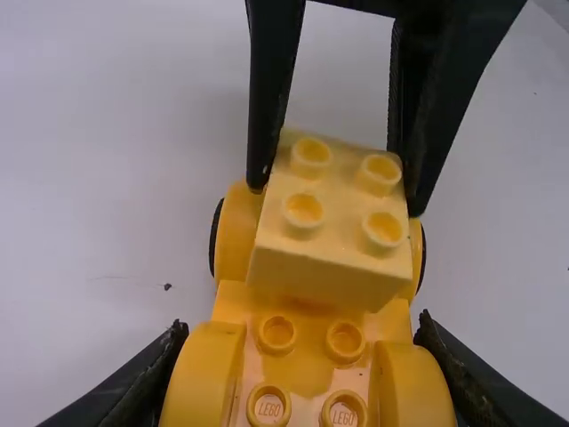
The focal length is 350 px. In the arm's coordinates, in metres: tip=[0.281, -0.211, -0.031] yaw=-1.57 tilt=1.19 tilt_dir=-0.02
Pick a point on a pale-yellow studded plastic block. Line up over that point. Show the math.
Pale-yellow studded plastic block: at (332, 245)
Where the gripper would land: (293, 342)
Offset right in the picture ~ 0.007 m
Offset up in the picture ~ 0.008 m
Picture right, in the arm's axes = (cos(yaw), sin(yaw)) = (cos(-1.57), sin(-1.57)) = (0.001, -1.000)
Picture up, in the arm's axes = (-sin(yaw), cos(yaw)) = (1.000, 0.001)
Move = offset right * picture right + offset up * picture up = 0.007 * (0.001, -1.000) + 0.008 * (1.000, 0.001) = (0.008, -0.007) m
Target = tip + move = (0.281, -0.211) + (0.008, -0.007) = (0.289, -0.218) m
Length of the move = sqrt(0.008**2 + (-0.007)**2) = 0.011 m
Lined up to begin with (within 0.02 m)? 0.011 < 0.02, so yes
